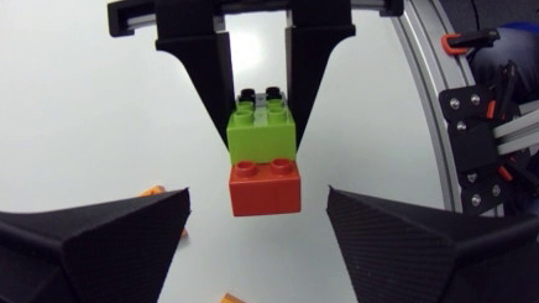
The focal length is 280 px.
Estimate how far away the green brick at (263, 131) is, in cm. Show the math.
Real span ≈ 3.0 cm
Opposite edges: (227, 133), (294, 130)
Span in the image = sqrt((294 - 227)^2 + (133 - 130)^2) = 67 px
Depth = focal length * real span / span in the image = 280 * 3.0 / 67 = 12.5 cm
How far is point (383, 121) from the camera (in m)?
0.322
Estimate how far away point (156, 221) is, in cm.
8.8
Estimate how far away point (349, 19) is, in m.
0.122
